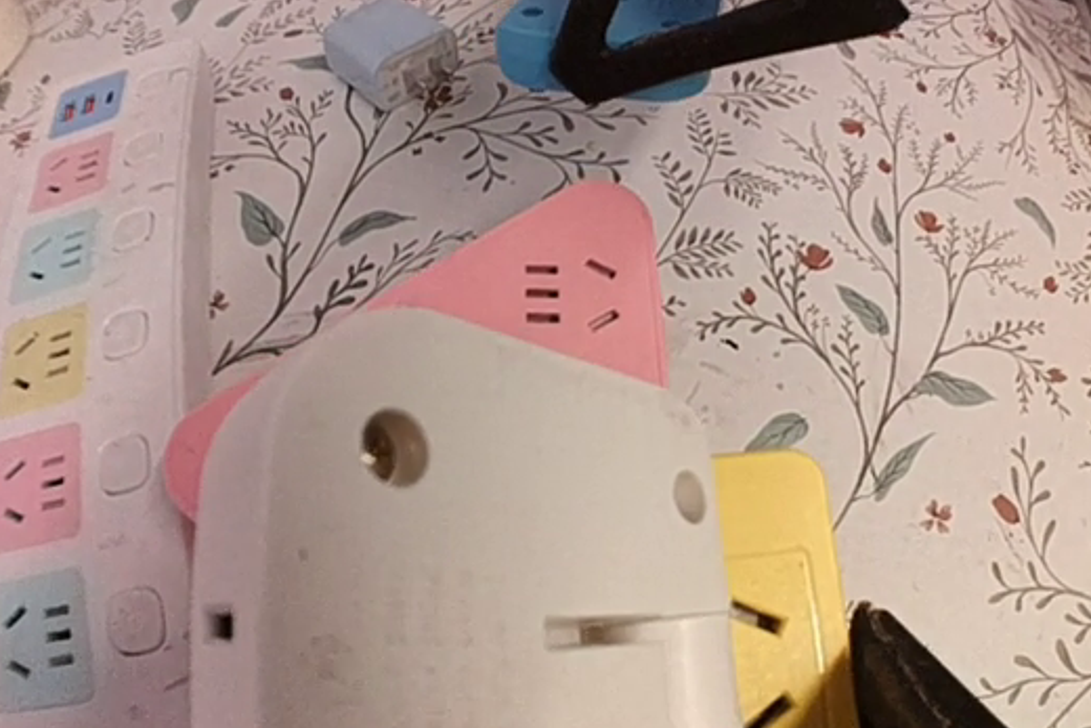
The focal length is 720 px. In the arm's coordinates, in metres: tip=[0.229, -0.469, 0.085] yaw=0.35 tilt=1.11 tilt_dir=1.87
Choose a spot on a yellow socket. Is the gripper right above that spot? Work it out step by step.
Yellow socket: at (775, 603)
Where the gripper would land: (631, 649)
Offset right in the picture: about 0.017 m
Offset up in the picture: about 0.002 m
Picture right, in the arm's axes = (cos(yaw), sin(yaw)) = (cos(0.35), sin(0.35)) = (0.939, 0.343)
Picture up, in the arm's axes = (-sin(yaw), cos(yaw)) = (-0.343, 0.939)
Move = offset right * picture right + offset up * picture up = 0.017 * (0.939, 0.343) + 0.002 * (-0.343, 0.939) = (0.015, 0.008) m
Goal = tip + move = (0.229, -0.469) + (0.015, 0.008) = (0.244, -0.461) m
Length of the move = sqrt(0.015^2 + 0.008^2) = 0.017 m
Lined up (within 0.02 m)? 0.017 < 0.02, so yes
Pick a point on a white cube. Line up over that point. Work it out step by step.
White cube: at (466, 573)
Where the gripper would land: (631, 649)
Offset right in the picture: about -0.017 m
Offset up in the picture: about -0.003 m
Picture right, in the arm's axes = (cos(yaw), sin(yaw)) = (cos(0.35), sin(0.35)) = (0.939, 0.343)
Picture up, in the arm's axes = (-sin(yaw), cos(yaw)) = (-0.343, 0.939)
Move = offset right * picture right + offset up * picture up = -0.017 * (0.939, 0.343) + (-0.003) * (-0.343, 0.939) = (-0.015, -0.009) m
Goal = tip + move = (0.229, -0.469) + (-0.015, -0.009) = (0.214, -0.478) m
Length of the move = sqrt((-0.015)^2 + (-0.009)^2) = 0.017 m
Already lined up (within 0.02 m)? 0.017 < 0.02, so yes
